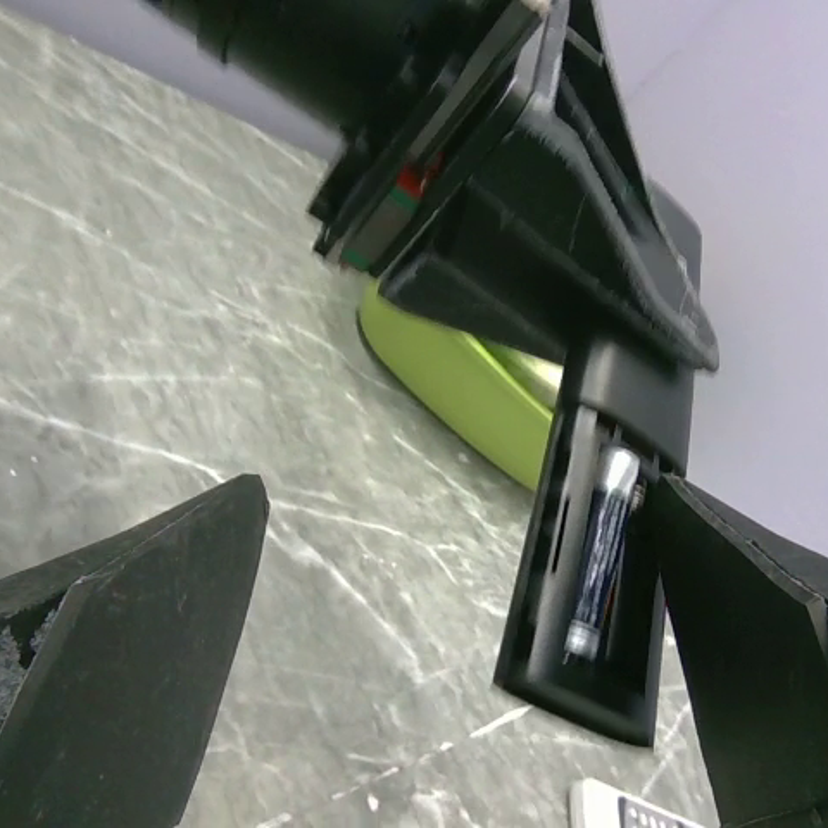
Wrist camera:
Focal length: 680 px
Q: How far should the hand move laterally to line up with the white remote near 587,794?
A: 6.7 centimeters right.
